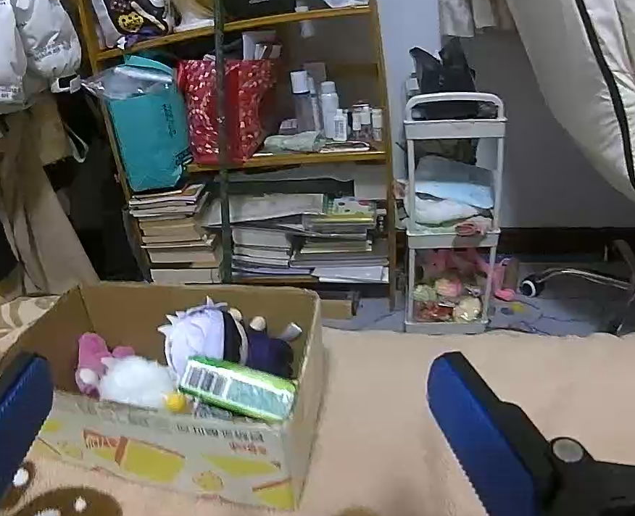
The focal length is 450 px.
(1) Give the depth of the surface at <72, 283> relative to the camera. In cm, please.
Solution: 114.8 cm
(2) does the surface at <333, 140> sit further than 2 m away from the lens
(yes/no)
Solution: no
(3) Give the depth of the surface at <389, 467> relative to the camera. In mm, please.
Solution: 339 mm
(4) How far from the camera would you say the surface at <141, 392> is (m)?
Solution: 0.310 m
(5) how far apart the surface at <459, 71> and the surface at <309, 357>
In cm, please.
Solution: 65.0 cm
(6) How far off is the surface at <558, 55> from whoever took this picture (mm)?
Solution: 633 mm
